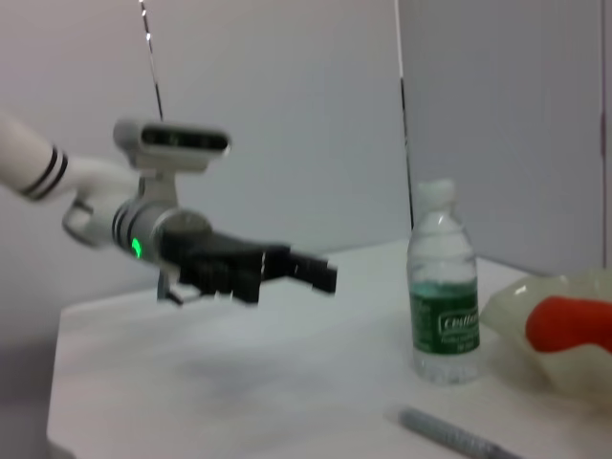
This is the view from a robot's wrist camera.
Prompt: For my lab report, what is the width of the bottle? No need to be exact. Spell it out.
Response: six centimetres

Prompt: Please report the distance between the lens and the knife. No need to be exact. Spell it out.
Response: forty-one centimetres

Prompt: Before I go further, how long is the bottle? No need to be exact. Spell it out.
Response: eighteen centimetres

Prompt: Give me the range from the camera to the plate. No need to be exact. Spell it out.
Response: fifty-six centimetres

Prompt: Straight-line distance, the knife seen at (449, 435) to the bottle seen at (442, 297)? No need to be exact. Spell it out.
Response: twelve centimetres

